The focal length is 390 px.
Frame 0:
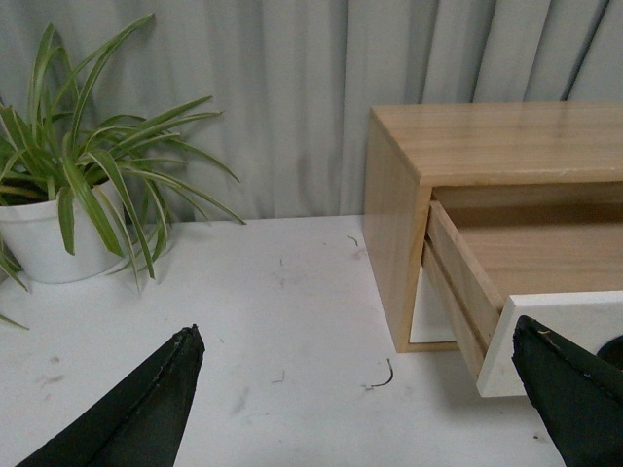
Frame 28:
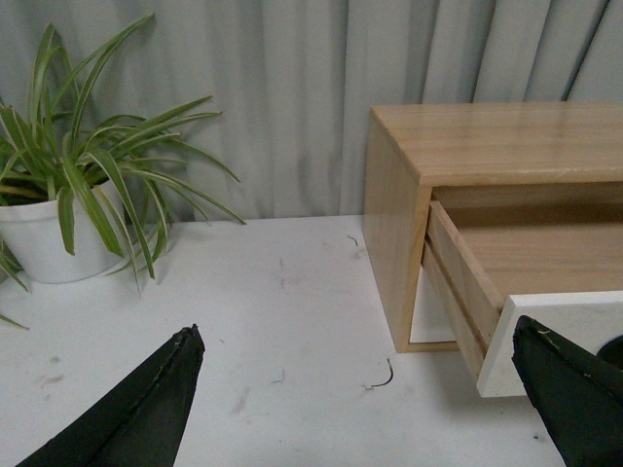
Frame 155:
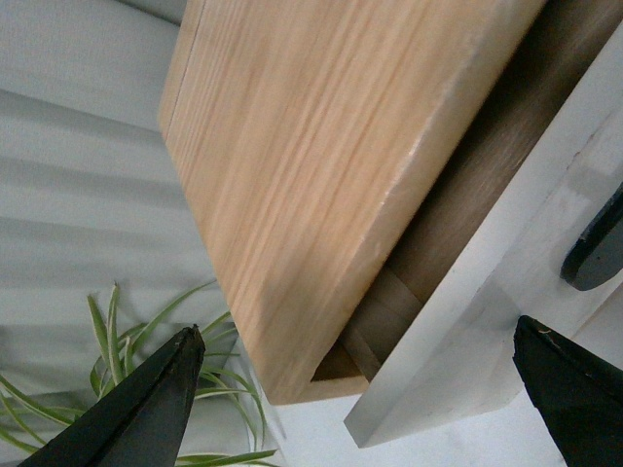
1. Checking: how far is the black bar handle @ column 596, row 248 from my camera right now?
0.093 m
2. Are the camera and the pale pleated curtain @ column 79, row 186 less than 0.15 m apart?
no
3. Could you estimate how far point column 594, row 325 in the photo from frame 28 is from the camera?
0.199 m
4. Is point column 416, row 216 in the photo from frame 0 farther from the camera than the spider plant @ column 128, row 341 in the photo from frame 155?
no
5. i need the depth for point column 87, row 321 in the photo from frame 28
0.468 m
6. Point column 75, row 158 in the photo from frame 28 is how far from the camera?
0.525 m
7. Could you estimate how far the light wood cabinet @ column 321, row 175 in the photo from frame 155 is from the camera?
0.106 m
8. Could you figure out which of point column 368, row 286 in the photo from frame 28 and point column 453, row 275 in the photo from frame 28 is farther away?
point column 368, row 286 in the photo from frame 28
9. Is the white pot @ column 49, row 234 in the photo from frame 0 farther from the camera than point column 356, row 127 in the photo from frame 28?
no
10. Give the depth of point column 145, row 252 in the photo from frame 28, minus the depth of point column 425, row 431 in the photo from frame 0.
0.141 m
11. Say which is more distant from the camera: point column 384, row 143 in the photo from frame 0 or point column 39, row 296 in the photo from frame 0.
point column 39, row 296 in the photo from frame 0
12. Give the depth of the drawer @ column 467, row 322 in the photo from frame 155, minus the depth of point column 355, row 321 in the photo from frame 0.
-0.373 m
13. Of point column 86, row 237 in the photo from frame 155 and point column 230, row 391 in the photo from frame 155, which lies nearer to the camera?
point column 86, row 237 in the photo from frame 155
